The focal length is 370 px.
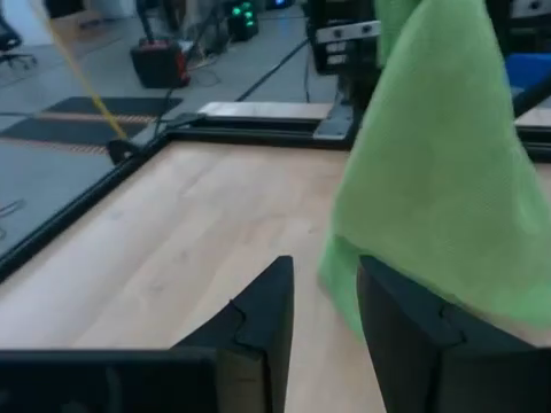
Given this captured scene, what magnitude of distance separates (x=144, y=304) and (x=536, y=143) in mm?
552

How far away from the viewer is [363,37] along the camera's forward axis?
26.1 centimetres

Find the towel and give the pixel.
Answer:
[439,196]

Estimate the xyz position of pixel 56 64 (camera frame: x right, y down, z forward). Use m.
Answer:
(-2.759, -1.790, 4.794)

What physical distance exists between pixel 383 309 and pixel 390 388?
0.055 feet

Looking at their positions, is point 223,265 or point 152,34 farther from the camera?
point 152,34

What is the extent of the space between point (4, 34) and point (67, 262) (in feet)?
19.331

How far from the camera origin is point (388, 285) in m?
0.082

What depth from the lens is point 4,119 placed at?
11.920 ft

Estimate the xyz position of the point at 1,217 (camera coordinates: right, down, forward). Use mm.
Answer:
(-1612, 65, 2242)

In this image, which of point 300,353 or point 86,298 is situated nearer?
point 300,353

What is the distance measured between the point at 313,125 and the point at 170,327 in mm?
423

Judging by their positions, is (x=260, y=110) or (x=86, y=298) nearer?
(x=86, y=298)

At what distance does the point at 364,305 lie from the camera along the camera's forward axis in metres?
0.093

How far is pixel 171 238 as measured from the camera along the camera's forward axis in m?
0.475

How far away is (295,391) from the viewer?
0.292 meters

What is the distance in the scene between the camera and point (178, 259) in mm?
440

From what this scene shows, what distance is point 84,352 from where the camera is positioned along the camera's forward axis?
0.119 feet
